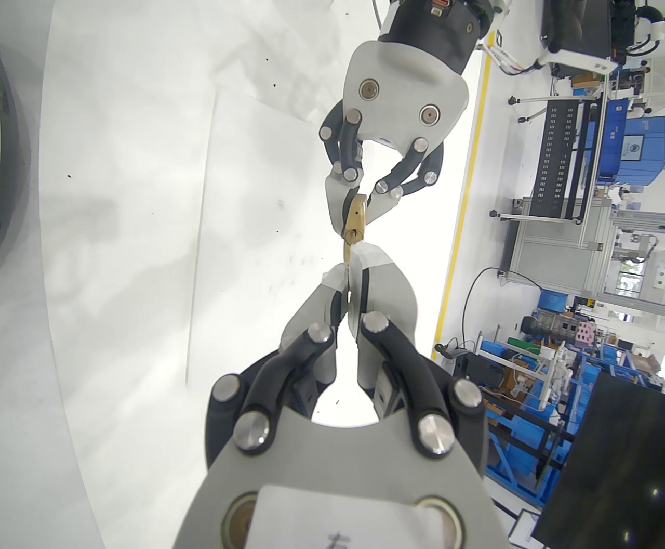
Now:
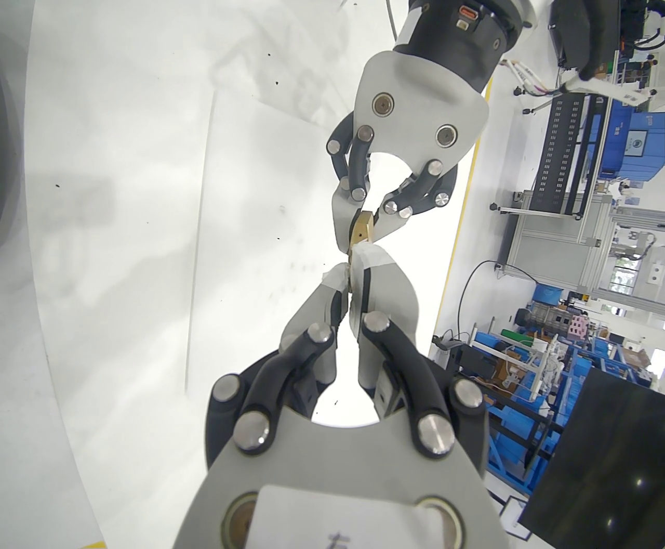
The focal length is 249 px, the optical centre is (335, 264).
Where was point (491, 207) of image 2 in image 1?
[491, 214]
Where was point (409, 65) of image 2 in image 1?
[391, 51]
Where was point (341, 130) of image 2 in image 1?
[332, 117]
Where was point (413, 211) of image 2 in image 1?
[404, 191]
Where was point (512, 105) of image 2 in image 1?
[507, 114]
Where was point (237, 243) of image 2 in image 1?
[237, 236]
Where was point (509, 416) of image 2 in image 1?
[518, 426]
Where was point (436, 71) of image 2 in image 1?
[416, 54]
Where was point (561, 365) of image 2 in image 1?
[569, 372]
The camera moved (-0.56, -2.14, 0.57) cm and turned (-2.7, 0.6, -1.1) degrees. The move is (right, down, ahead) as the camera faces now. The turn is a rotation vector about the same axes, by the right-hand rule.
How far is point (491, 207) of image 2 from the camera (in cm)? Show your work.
Same point in image 1: (491, 214)
Lens distortion: small
With the camera's turn undone = (491, 214) rotated by (2.7, -0.6, 1.1) degrees = (490, 205)
Disparity in y = 205 - 207 = -2 px, too small to triangulate
Depth ≈ 247.3 cm
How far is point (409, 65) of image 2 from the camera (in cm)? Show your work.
Same point in image 1: (391, 51)
Lens distortion: too large to triangulate
Depth ≈ 12.1 cm
